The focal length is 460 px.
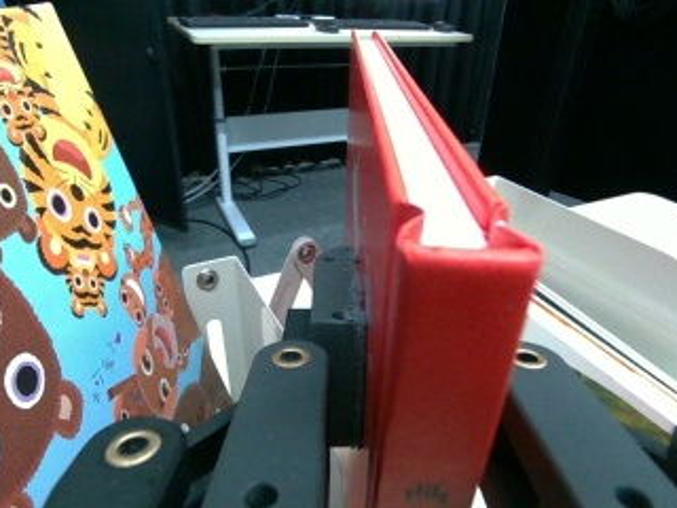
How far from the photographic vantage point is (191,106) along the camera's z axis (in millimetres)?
2124

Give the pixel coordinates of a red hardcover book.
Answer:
(422, 295)

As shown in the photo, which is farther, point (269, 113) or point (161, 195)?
point (269, 113)

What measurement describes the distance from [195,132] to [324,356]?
2295 mm

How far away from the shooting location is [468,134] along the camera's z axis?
2799mm

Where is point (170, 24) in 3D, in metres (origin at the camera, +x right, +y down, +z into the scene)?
(-0.646, -0.882, 1.757)

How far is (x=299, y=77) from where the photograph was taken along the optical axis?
212.4 cm

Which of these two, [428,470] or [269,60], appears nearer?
[428,470]

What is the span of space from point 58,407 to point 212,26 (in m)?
1.684

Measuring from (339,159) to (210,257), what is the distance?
1178 mm

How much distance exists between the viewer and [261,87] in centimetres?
205.8

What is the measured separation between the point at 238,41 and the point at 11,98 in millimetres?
1450

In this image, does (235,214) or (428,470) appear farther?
(235,214)

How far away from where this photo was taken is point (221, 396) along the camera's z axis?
21.3 cm

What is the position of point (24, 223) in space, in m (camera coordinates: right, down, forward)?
(-0.071, -0.007, 0.103)

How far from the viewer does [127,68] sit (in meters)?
1.449

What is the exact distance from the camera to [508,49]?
1490 millimetres

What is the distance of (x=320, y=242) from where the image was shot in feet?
6.051
